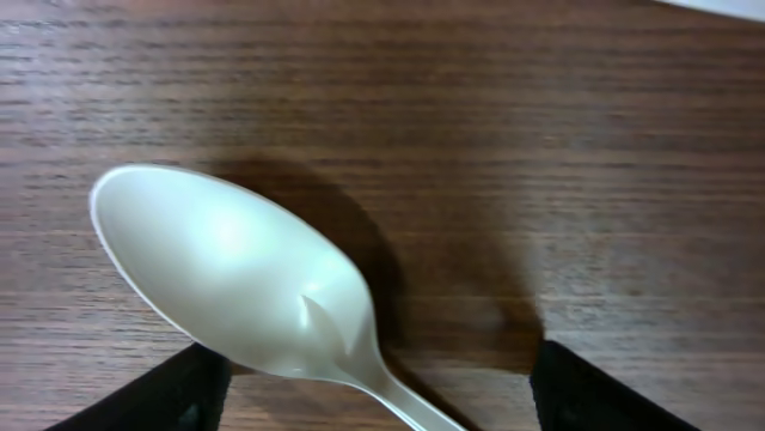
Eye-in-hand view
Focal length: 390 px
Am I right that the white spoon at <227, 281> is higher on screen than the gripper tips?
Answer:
Yes
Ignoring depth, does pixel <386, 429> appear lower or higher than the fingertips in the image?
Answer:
Lower
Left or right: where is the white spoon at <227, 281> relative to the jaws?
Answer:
Left
